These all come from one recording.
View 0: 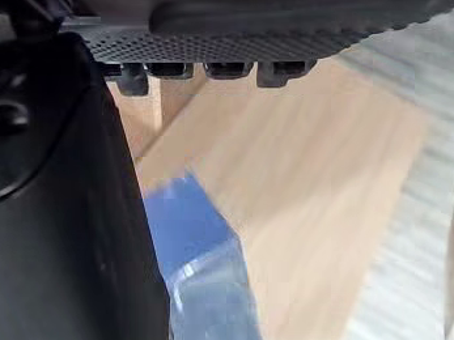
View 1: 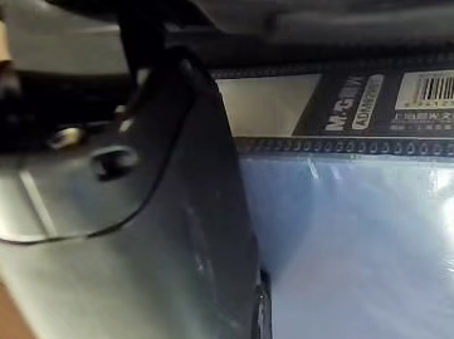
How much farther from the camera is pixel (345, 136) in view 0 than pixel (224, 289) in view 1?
747 mm
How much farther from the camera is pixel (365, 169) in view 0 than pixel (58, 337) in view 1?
732 mm
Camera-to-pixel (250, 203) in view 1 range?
91 mm
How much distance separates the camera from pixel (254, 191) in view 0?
718 mm
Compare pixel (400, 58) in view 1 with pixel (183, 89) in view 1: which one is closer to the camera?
Pixel (183, 89) in view 1
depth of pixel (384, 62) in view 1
96 mm
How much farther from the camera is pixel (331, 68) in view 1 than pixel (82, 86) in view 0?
43 mm
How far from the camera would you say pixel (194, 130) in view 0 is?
737 mm
